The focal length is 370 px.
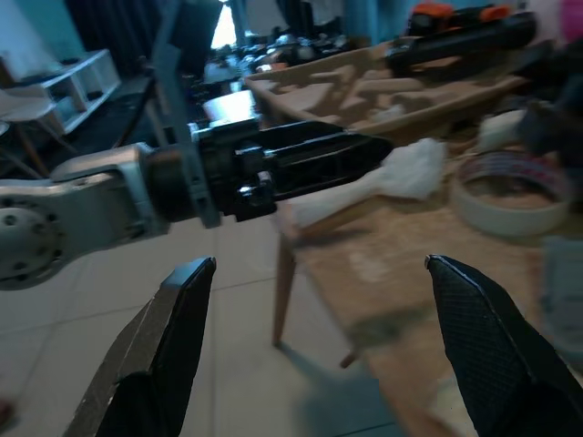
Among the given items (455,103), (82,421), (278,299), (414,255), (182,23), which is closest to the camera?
(82,421)

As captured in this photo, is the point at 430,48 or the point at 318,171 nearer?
the point at 318,171

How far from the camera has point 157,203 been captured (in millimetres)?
220

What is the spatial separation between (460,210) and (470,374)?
0.740 feet

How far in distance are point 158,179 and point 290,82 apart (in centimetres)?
35.6

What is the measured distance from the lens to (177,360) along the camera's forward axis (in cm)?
7.7

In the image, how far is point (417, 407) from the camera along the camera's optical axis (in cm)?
16.5

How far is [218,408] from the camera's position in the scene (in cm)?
91.6

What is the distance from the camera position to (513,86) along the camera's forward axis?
38.2 cm

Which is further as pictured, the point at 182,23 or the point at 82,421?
the point at 182,23

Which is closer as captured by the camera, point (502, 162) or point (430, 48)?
point (502, 162)

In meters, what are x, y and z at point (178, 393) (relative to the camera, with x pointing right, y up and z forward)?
(-0.024, -0.038, 0.077)

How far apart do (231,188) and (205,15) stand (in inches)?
3.65

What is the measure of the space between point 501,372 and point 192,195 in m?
0.18

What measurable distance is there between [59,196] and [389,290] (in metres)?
0.20

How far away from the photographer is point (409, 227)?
28.7 centimetres

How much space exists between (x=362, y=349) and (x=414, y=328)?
1.29 inches

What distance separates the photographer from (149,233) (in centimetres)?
22.5

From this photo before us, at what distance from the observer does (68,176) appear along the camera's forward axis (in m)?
0.21

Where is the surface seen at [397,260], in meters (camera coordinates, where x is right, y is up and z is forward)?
(0.073, -0.033, 0.257)

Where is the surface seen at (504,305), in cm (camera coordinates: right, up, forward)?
(4.5, -1.9, 7.8)

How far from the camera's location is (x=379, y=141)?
0.21 metres

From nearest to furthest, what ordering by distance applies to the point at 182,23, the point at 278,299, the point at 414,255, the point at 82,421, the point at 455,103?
the point at 82,421, the point at 182,23, the point at 414,255, the point at 455,103, the point at 278,299
